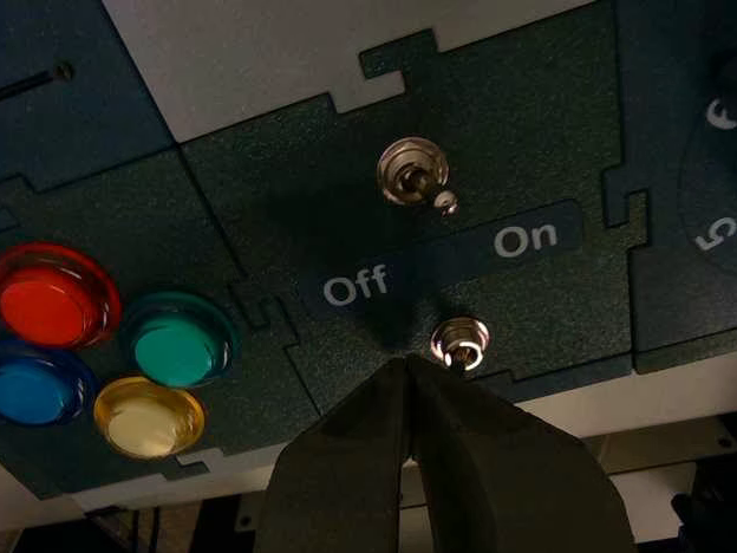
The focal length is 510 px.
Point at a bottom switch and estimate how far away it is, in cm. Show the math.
Position in the image: (460, 343)
Opposite edges: (433, 333), (486, 351)
Size in the image = √((486 - 433)² + (351 - 333)²) = 56 px
Real size ≈ 1.6 cm
Distance from the camera = focal length × real size / size in the image = 510 × 1.6 / 56 = 14.6 cm
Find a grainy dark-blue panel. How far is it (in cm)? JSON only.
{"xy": [346, 166], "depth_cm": 12.1}
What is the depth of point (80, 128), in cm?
11.4
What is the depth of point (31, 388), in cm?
14.5
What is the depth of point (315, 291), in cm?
14.0
